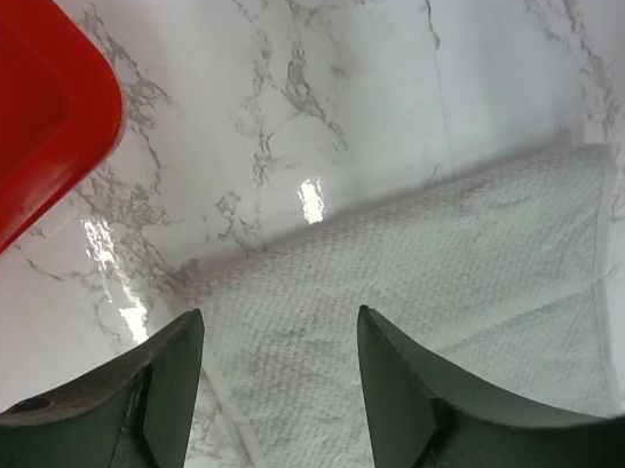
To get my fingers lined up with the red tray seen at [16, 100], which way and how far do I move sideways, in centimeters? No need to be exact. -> left: 10 centimeters
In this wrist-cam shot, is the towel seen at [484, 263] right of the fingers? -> yes
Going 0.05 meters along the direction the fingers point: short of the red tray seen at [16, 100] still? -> yes
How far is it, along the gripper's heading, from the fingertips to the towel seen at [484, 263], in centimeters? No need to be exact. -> 8 centimeters
